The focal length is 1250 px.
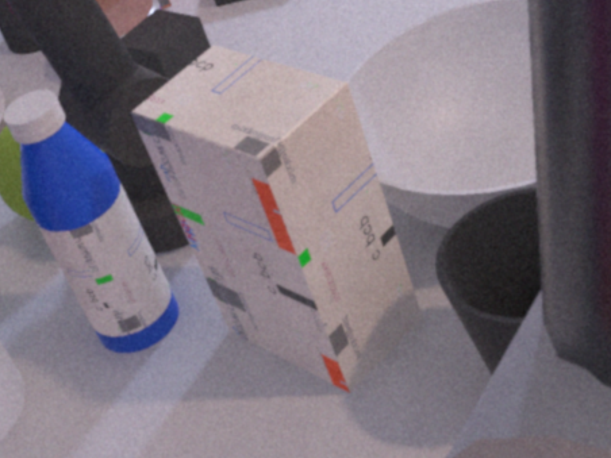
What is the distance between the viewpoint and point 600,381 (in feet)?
1.025

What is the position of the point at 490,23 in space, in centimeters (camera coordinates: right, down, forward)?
(11.5, -12.8, 78.7)

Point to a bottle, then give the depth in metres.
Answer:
(91, 227), 0.674 metres

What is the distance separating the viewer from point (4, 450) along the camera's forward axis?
702 mm

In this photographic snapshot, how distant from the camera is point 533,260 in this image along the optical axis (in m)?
0.639

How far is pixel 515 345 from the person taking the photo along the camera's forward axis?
0.360 meters

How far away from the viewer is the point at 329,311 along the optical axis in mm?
630

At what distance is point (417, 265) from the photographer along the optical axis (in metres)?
0.723

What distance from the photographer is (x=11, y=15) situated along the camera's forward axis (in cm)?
103.2

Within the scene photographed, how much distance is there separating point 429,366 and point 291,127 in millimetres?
164

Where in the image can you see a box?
(283, 211)

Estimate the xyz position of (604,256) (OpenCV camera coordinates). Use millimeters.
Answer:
(65, 6, 280)

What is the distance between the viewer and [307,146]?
583 millimetres
